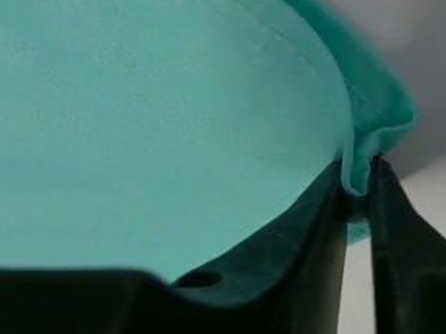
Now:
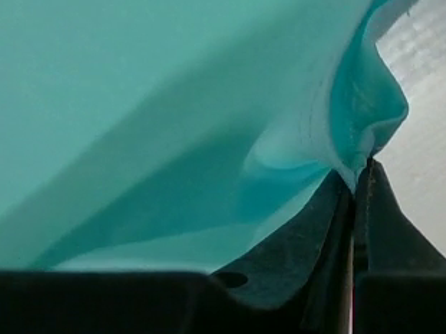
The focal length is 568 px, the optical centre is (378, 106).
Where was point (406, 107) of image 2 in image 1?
moved
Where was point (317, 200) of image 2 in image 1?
on the gripper
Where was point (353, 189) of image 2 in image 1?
on the gripper
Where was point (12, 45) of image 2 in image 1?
out of view
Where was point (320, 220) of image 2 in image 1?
on the gripper
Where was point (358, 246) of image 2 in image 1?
on the gripper
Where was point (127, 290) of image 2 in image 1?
on the gripper
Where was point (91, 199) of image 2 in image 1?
out of view
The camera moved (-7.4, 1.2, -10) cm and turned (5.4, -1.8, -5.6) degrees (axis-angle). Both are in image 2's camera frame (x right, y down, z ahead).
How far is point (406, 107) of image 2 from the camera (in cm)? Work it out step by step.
Match in image 1: it moved, so can't triangulate
Estimated depth ≈ 24.3 cm
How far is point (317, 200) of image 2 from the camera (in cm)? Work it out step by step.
Match in image 1: it moves with the camera, so can't triangulate
Estimated depth ≈ 11.3 cm
